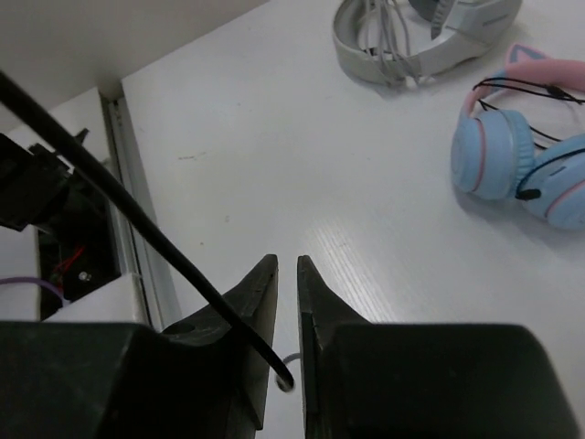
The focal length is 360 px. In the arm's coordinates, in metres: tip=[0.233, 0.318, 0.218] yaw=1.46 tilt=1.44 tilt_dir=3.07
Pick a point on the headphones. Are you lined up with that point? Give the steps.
Headphones: pixel (466, 26)
Where the gripper would land if it went straight down: (351, 357)
Error right in the picture: about 0.159 m
Error up in the picture: about 0.323 m
Picture right, in the arm's axes = (cos(yaw), sin(yaw)) = (cos(1.46), sin(1.46)) = (0.111, 0.994)
Picture up, in the arm's axes = (-sin(yaw), cos(yaw)) = (-0.994, 0.111)
Move = error right * picture right + error up * picture up = 0.159 * (0.111, 0.994) + 0.323 * (-0.994, 0.111) = (-0.303, 0.194) m
Goal = tip + move = (0.233, 0.318) + (-0.303, 0.194) = (-0.070, 0.512) m
Length of the move = sqrt((-0.303)^2 + 0.194^2) = 0.360 m
Lined up (within 0.02 m)? 0.360 >= 0.02, so no
